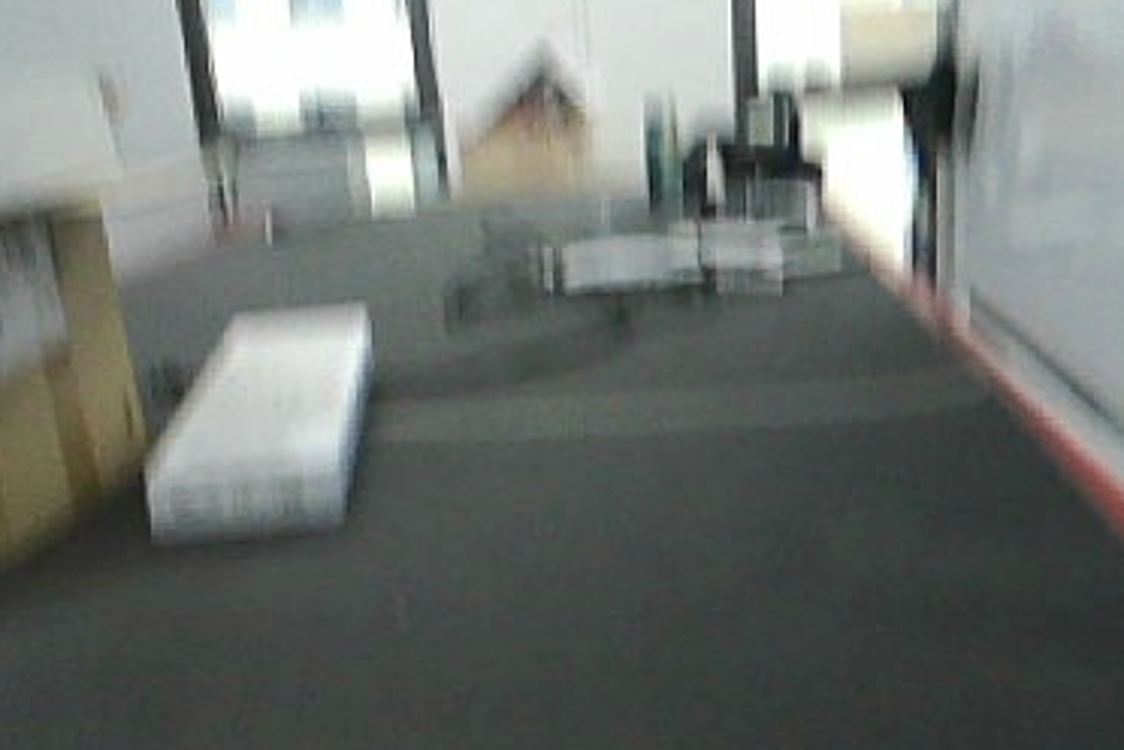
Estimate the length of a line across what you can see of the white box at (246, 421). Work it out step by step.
Actual size ≈ 15.4 cm
Edges: (173, 421), (361, 421)
Size in pixels = 361 - 173 = 188 px
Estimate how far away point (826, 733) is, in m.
0.723
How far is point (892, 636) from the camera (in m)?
0.826
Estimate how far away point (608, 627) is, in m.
0.871
